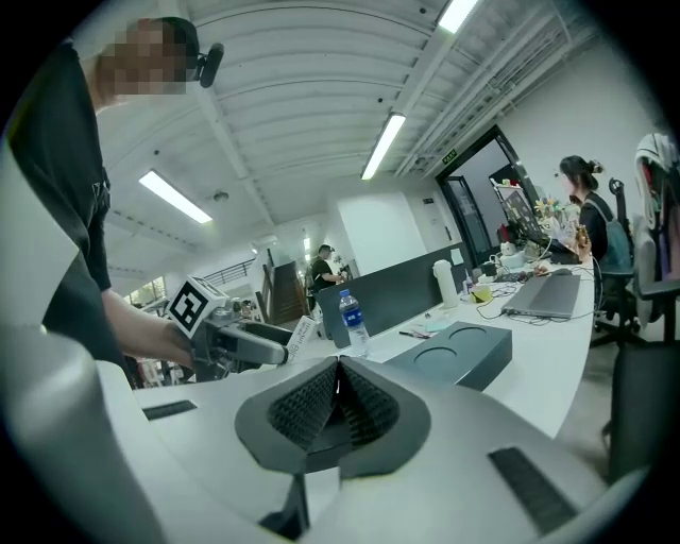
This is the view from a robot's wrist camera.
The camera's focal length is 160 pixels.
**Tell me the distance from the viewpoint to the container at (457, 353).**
Roughly 24 centimeters from the viewpoint.

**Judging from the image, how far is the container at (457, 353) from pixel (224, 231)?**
Best guess: 386 centimeters.

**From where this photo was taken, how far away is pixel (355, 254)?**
Roughly 259 centimeters from the viewpoint.

